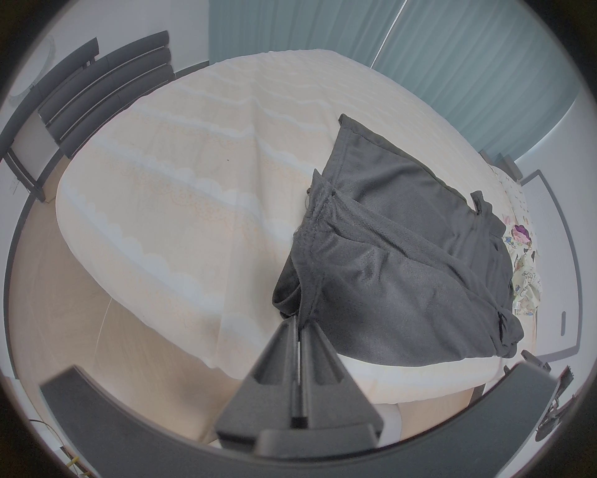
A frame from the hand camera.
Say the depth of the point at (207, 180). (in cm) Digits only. 12.7
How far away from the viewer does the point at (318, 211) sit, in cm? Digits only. 12.6
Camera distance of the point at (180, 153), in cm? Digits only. 13.0
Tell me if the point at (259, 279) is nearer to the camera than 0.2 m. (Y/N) Y
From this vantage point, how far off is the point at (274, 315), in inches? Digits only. 4.1
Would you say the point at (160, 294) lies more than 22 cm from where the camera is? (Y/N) N
